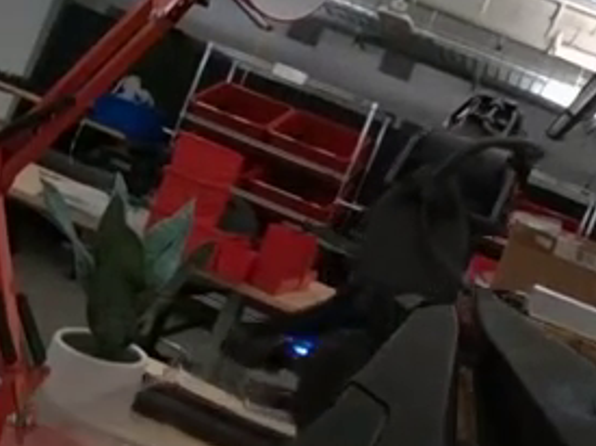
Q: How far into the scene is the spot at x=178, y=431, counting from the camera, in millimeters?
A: 797 millimeters.
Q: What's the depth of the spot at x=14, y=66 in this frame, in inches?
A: 205.8 inches.
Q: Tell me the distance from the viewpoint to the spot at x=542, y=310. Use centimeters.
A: 228.5 centimeters.
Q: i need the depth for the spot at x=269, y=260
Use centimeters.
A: 244.1 centimeters.
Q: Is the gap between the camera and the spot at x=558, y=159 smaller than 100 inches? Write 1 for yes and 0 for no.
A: 0
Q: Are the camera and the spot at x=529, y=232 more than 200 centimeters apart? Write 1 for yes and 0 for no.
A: 1
